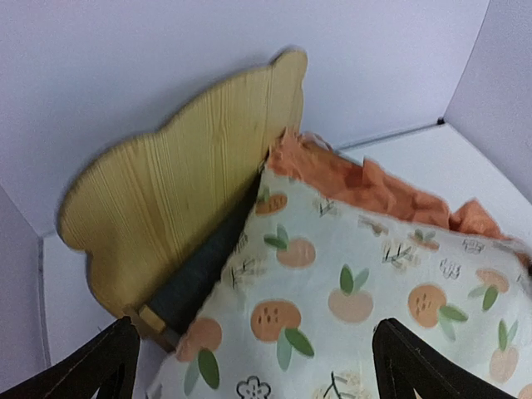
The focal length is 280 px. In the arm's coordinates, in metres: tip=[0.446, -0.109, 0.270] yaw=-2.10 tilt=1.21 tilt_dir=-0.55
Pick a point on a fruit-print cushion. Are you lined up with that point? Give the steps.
Fruit-print cushion: pixel (375, 283)
Where the gripper would land if it went straight down: (247, 376)
Error right in the picture ≈ 0.103 m
Error up in the picture ≈ 0.070 m
Picture right, in the arm's axes = (cos(yaw), sin(yaw)) = (cos(-2.10), sin(-2.10)) = (-0.505, -0.863)
Picture up, in the arm's axes = (-sin(yaw), cos(yaw)) = (0.863, -0.505)
Move = error right × picture right + error up × picture up = 0.103 × (-0.505, -0.863) + 0.070 × (0.863, -0.505) = (0.008, -0.124) m
New position = tip + move = (0.446, -0.109) + (0.008, -0.124) = (0.454, -0.233) m
Distance to move = √(0.008² + (-0.124)²) = 0.124 m
Lined up (within 0.02 m)? 0.124 ≥ 0.02, so no
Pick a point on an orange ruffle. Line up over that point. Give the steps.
Orange ruffle: pixel (357, 179)
Where the gripper would land if it went straight down: (247, 376)
Error right in the picture ≈ 0.164 m
Error up in the picture ≈ 0.285 m
Picture right, in the arm's axes = (cos(yaw), sin(yaw)) = (cos(-2.10), sin(-2.10)) = (-0.505, -0.863)
Picture up, in the arm's axes = (-sin(yaw), cos(yaw)) = (0.863, -0.505)
Move = error right × picture right + error up × picture up = 0.164 × (-0.505, -0.863) + 0.285 × (0.863, -0.505) = (0.163, -0.285) m
New position = tip + move = (0.446, -0.109) + (0.163, -0.285) = (0.609, -0.394) m
Distance to move = √(0.163² + (-0.285)²) = 0.328 m
Lined up before the move (within 0.02 m)? 0.328 ≥ 0.02, so no
